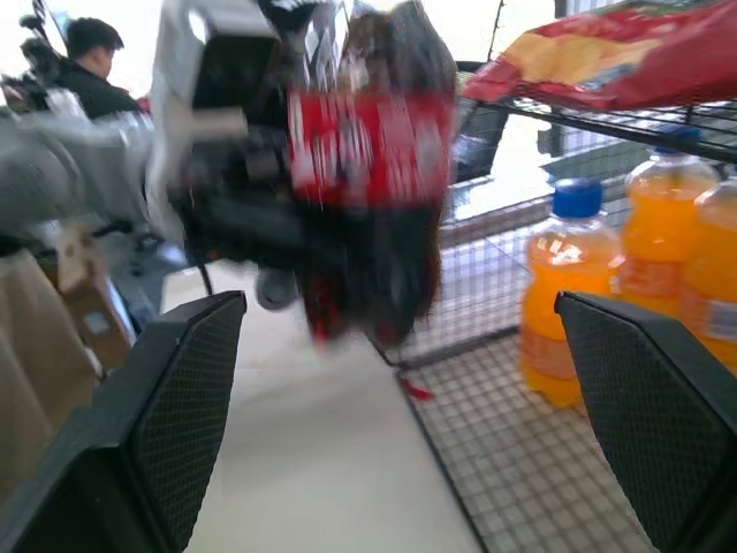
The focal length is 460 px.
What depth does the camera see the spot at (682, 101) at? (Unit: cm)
Approximately 18.3 centimeters.
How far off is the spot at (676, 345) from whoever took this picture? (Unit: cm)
Approximately 6.9 centimeters.
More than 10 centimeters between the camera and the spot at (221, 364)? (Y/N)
N.
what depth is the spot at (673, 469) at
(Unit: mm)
Approximately 65 millimeters.
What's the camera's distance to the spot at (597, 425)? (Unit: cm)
Approximately 8.6 centimeters.
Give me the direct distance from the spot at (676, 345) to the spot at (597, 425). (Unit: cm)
Approximately 2.5 centimeters.
